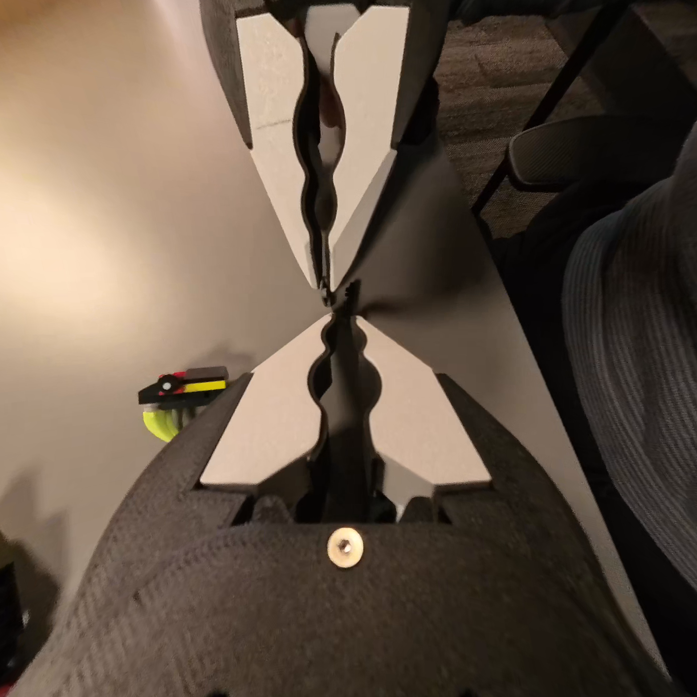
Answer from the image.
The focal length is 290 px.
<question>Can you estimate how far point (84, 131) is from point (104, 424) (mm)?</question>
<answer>177 millimeters</answer>
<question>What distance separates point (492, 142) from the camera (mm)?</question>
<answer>1116 millimeters</answer>
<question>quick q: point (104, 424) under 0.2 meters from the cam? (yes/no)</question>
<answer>yes</answer>
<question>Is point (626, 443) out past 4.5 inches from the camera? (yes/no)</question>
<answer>yes</answer>
